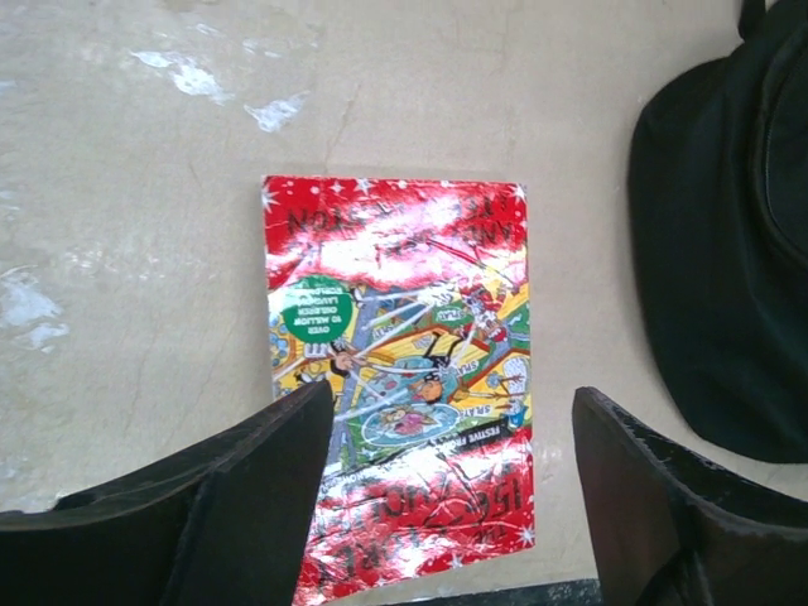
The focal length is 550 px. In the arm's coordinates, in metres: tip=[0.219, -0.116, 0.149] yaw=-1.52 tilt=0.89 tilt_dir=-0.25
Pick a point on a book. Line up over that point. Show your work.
Book: at (398, 366)
Going straight down, the gripper lands at: (376, 355)
Error right in the picture ≈ 0.011 m
Error up in the picture ≈ -0.006 m
Picture right, in the arm's axes = (cos(yaw), sin(yaw)) = (cos(-1.52), sin(-1.52)) = (0.051, -0.999)
Picture up, in the arm's axes = (-sin(yaw), cos(yaw)) = (0.999, 0.051)
Move = error right × picture right + error up × picture up = 0.011 × (0.051, -0.999) + (-0.006) × (0.999, 0.051) = (-0.005, -0.011) m
Goal = tip + move = (0.219, -0.116) + (-0.005, -0.011) = (0.214, -0.127) m
Distance to move = √((-0.005)² + (-0.011)²) = 0.012 m
Lined up before moving (within 0.02 m)? 0.012 < 0.02, so yes
